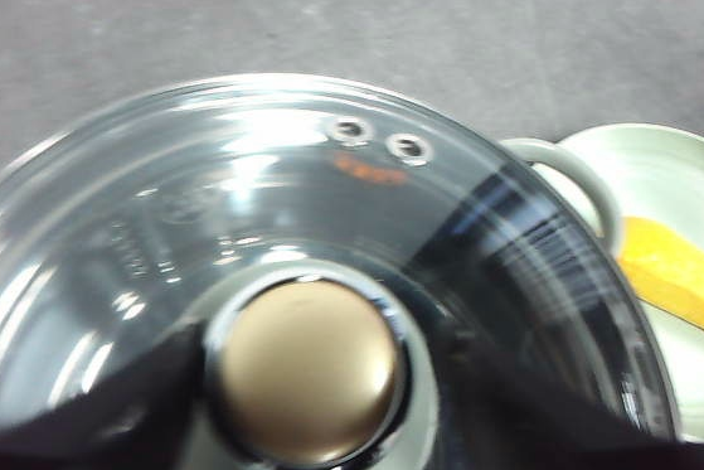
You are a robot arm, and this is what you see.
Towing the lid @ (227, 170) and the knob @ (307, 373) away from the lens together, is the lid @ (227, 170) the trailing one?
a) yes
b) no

b) no

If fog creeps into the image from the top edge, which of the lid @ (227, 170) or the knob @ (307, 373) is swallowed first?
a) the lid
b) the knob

a) the lid

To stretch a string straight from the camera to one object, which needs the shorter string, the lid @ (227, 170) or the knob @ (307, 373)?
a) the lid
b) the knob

b) the knob

